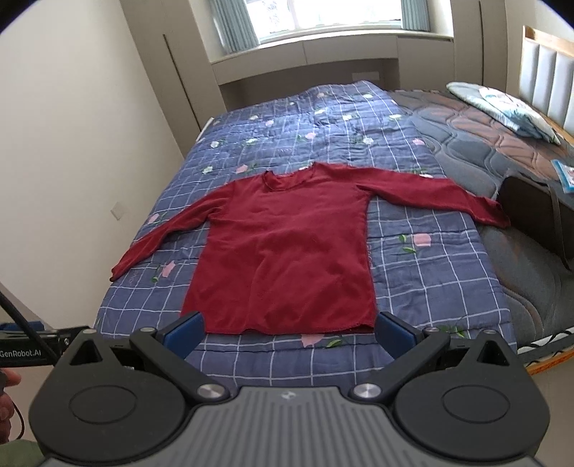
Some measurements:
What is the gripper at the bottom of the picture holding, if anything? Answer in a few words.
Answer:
Nothing, it is empty
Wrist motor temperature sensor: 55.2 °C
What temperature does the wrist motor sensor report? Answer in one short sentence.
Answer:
The wrist motor sensor reports 55.2 °C.
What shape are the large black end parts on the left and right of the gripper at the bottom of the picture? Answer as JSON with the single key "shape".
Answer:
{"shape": "round"}
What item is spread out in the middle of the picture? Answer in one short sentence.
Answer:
It is a dark red long-sleeved top.
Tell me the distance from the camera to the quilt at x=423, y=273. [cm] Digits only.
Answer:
47.2
